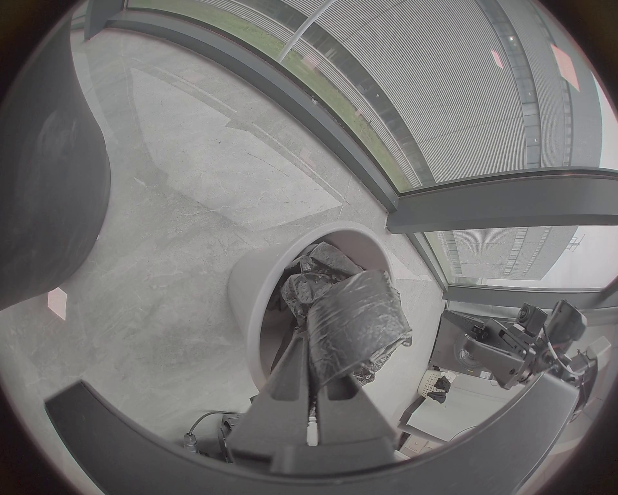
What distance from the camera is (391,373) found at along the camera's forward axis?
77.6cm

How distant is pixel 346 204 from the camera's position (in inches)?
21.45

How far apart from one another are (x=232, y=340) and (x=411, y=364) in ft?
4.400

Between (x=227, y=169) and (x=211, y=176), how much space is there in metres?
0.039

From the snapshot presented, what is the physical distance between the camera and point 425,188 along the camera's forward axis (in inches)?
21.56

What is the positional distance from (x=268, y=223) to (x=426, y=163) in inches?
21.46

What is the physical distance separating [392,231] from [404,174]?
24.1 centimetres

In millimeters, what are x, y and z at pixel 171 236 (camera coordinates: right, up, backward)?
(-256, 22, -255)

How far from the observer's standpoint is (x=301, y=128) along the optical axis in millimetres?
424

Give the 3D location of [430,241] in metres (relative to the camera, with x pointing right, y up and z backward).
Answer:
(0.703, 0.036, -0.843)

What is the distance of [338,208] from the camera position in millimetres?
524

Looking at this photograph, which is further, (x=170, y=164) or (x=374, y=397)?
(x=374, y=397)

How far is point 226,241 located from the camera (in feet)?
1.052

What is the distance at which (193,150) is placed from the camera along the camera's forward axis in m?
0.272

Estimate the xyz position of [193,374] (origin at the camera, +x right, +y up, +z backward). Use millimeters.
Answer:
(-248, -271, -260)

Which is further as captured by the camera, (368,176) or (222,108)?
(368,176)

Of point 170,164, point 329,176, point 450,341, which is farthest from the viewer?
point 450,341

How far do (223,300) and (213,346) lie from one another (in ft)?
0.345

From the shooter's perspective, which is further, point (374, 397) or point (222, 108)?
point (374, 397)

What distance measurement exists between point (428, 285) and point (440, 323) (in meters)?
0.810

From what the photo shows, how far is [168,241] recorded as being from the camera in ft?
0.829

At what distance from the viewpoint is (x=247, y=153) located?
34.6cm

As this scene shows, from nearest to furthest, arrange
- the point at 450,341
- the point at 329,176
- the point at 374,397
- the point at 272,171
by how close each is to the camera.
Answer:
the point at 272,171 < the point at 329,176 < the point at 374,397 < the point at 450,341
